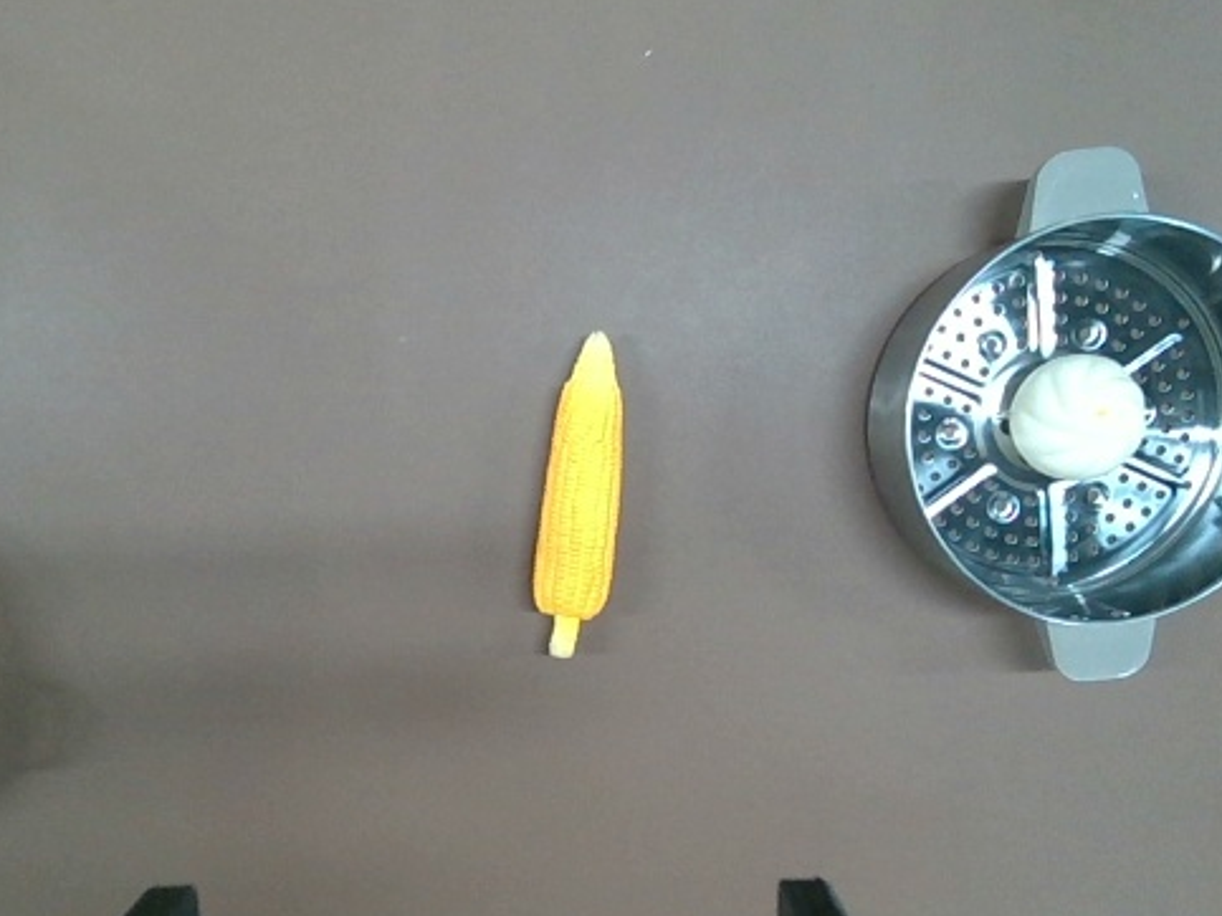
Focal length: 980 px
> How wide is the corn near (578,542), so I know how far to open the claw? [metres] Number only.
0.046
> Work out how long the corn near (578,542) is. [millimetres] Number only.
209
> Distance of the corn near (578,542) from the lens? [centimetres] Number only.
61.3
